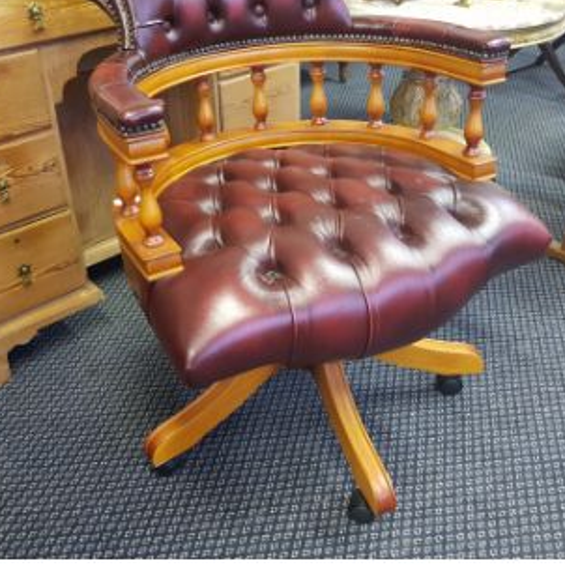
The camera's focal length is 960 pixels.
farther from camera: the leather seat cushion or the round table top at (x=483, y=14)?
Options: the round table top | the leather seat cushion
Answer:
the round table top
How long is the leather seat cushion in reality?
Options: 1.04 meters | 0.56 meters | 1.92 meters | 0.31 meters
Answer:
0.56 meters
